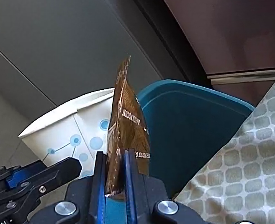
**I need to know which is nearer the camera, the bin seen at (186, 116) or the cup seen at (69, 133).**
cup

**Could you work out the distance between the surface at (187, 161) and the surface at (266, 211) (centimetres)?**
27.4

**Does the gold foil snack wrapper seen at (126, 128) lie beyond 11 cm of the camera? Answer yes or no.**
yes

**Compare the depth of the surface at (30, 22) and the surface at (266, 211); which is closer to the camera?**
surface at (266, 211)

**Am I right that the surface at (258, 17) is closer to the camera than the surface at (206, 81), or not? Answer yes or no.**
yes

